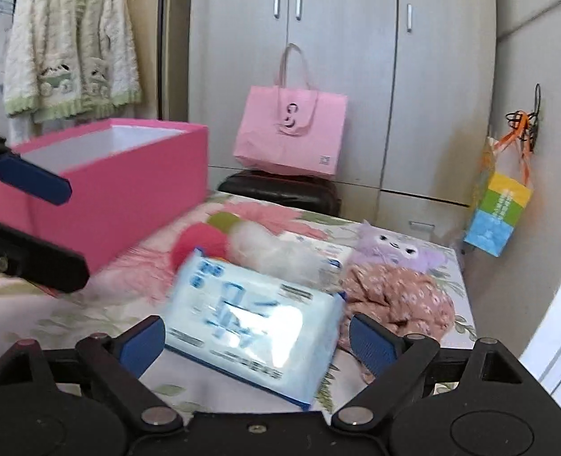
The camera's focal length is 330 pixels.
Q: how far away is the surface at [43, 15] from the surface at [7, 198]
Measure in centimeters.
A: Estimated: 100.2 cm.
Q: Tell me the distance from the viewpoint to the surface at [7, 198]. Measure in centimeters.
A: Its depth is about 21.2 cm.
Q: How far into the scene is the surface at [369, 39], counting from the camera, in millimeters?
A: 911 mm, roughly.
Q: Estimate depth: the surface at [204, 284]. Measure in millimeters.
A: About 225 mm.
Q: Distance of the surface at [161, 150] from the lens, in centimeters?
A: Roughly 35.0 cm from the viewpoint.
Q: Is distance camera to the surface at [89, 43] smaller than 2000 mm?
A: Yes
